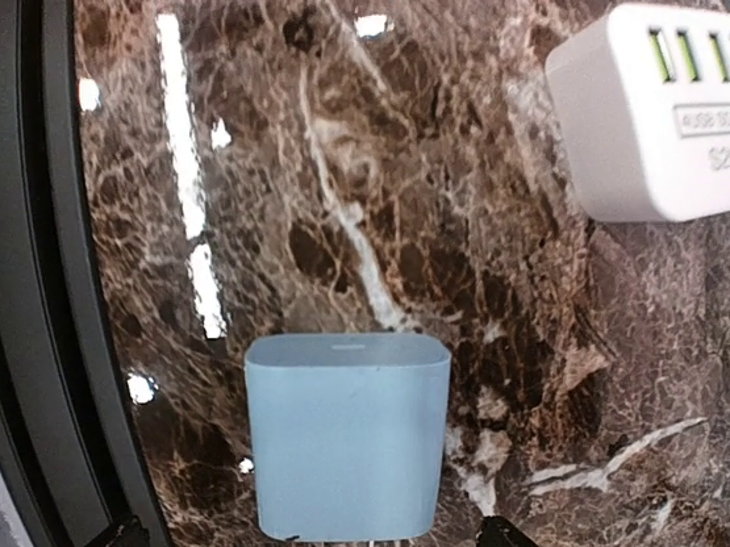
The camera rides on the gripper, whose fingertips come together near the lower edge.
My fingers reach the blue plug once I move 0.6 centimeters to the right, 3.0 centimeters up and 0.5 centimeters forward.
